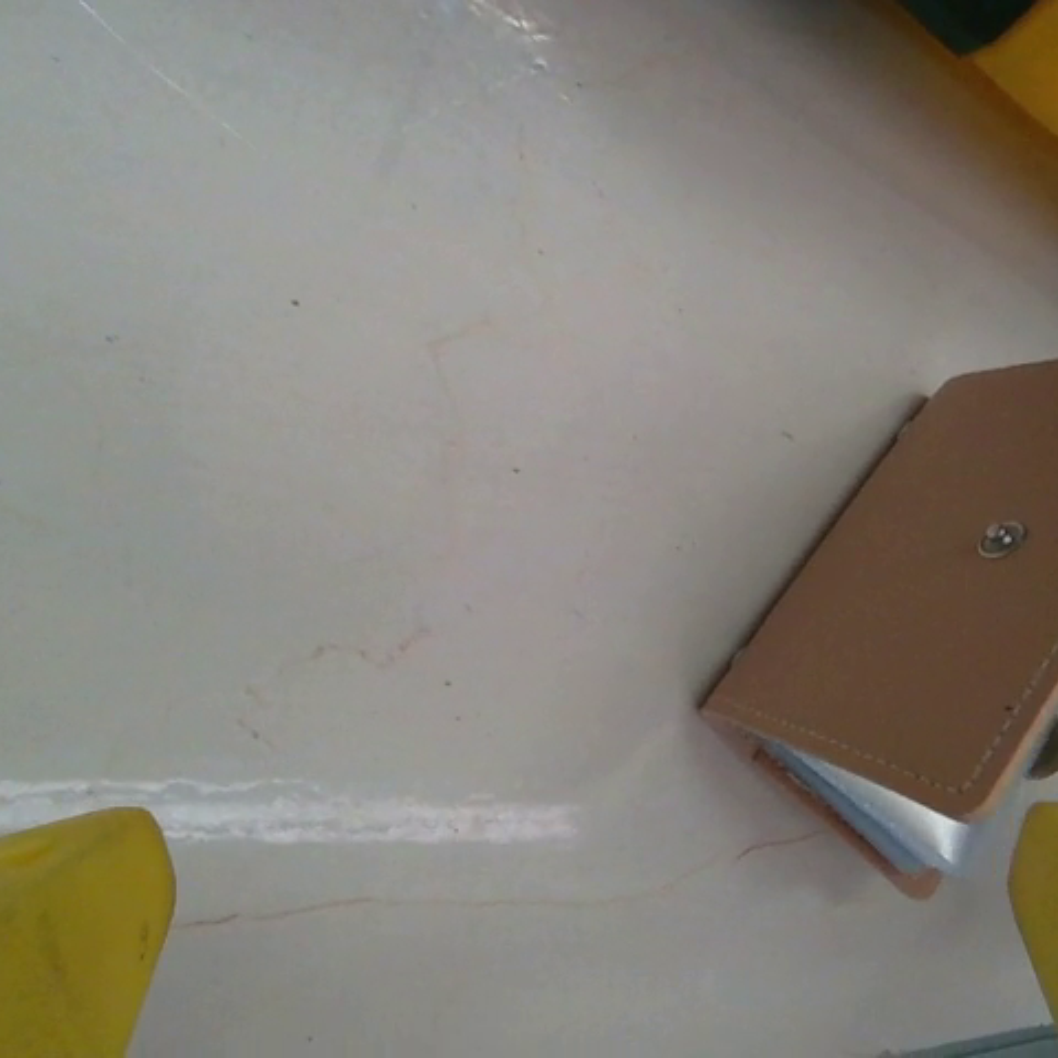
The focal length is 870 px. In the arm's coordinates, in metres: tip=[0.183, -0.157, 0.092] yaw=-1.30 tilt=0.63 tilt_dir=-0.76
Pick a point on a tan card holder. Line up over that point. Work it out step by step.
Tan card holder: at (913, 662)
Going straight down, the gripper lands at: (364, 668)
Offset right in the picture ≈ 0.089 m
Offset up in the picture ≈ -0.001 m
Picture right, in the arm's axes = (cos(yaw), sin(yaw)) = (cos(-1.30), sin(-1.30)) = (0.267, -0.964)
Picture up, in the arm's axes = (-sin(yaw), cos(yaw)) = (0.964, 0.267)
Move = offset right * picture right + offset up * picture up = 0.089 * (0.267, -0.964) + (-0.001) * (0.964, 0.267) = (0.023, -0.086) m
Goal = tip + move = (0.183, -0.157) + (0.023, -0.086) = (0.206, -0.243) m
Distance to move = sqrt(0.023^2 + (-0.086)^2) = 0.089 m
Already lined up (within 0.02 m)? 0.089 >= 0.02, so no
